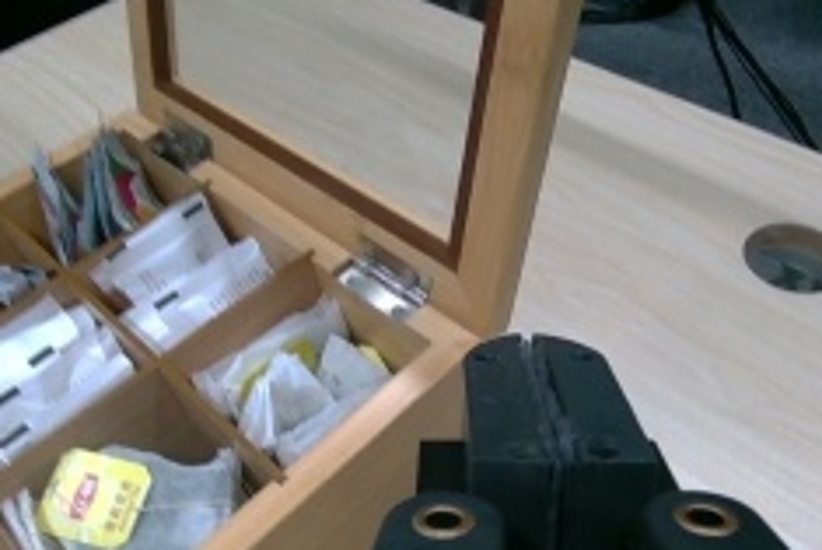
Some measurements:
Q1. If the lid slides right in the image, does the sideways gap between it and the yellow tag at pixel (x=99, y=481) get smaller?
A1. No.

Q2. Project the centers of the lid and the yellow tag at pixel (x=99, y=481) onto the image's horizontal axis. Which end of the resulting interval, left or right, comes from the lid?
A2. Right.

Q3. If you crop this photo a little at a time from the bottom edge, which of the yellow tag at pixel (x=99, y=481) or the lid gets cut off first?
A3. The yellow tag.

